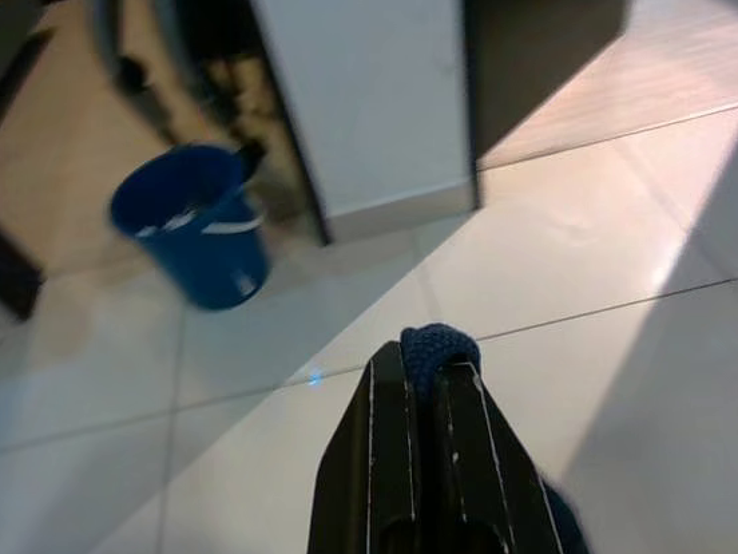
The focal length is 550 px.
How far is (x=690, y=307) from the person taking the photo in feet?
3.077

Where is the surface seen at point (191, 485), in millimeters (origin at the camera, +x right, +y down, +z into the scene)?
(-292, 342, 885)

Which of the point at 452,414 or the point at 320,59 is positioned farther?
the point at 320,59

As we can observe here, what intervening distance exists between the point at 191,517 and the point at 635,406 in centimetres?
73.4

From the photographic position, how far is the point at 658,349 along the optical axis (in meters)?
0.904

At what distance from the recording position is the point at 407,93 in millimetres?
943

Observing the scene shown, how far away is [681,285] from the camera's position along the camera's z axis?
0.966 meters

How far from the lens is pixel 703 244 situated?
1008mm

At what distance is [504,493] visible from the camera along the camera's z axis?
70 mm

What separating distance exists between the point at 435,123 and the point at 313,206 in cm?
28.8

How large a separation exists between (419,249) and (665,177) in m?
0.533

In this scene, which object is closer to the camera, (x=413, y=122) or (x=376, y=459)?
(x=376, y=459)

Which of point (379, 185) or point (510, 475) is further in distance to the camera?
point (379, 185)

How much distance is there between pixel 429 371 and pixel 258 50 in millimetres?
882

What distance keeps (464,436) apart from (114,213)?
3.560 feet

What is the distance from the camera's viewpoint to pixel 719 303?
931 millimetres

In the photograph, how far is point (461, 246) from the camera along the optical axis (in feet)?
3.648

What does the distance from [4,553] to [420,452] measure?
109.4 cm

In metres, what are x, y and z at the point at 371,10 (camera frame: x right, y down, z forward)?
(0.003, -0.416, 0.851)

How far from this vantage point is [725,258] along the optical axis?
38.58 inches

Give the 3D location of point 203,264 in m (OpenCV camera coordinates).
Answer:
(-0.306, -0.023, 1.008)
